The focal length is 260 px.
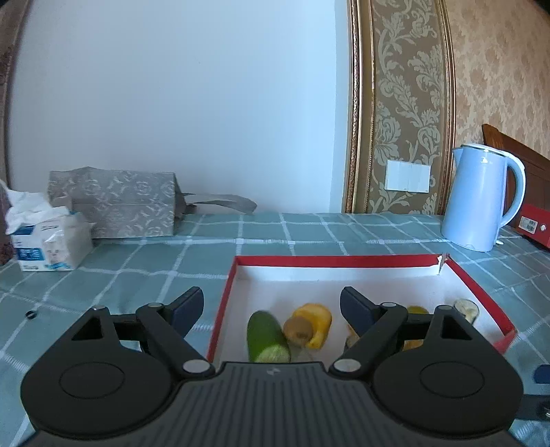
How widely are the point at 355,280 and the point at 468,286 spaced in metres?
0.167

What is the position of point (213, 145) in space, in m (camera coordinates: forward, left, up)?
(0.703, 0.170, 0.243)

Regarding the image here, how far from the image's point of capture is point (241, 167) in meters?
0.736

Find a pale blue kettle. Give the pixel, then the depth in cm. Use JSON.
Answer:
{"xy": [481, 196], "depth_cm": 42.6}

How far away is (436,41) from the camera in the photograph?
556mm

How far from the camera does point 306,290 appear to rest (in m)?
0.319

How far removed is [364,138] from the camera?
2.116 feet

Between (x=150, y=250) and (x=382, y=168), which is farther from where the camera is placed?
(x=382, y=168)

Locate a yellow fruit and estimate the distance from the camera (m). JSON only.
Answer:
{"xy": [315, 321], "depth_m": 0.226}

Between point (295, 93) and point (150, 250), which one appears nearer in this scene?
point (150, 250)

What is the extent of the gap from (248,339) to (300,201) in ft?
2.024

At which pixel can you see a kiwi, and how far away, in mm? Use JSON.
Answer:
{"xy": [298, 330], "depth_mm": 206}

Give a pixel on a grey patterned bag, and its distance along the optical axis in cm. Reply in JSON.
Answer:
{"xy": [113, 203], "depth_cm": 41.9}

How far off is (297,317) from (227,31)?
2.540ft

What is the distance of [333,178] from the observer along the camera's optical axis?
757mm

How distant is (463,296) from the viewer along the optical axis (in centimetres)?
27.6

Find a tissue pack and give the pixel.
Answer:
[47,240]

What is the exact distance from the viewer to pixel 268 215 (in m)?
0.594

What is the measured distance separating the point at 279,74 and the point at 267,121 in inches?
5.92

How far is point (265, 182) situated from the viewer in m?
0.758

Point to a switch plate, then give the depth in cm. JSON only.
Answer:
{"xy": [407, 175], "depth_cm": 70.3}

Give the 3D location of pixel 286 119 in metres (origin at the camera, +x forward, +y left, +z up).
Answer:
(0.702, -0.041, 0.321)

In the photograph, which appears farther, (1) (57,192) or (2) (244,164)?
(2) (244,164)
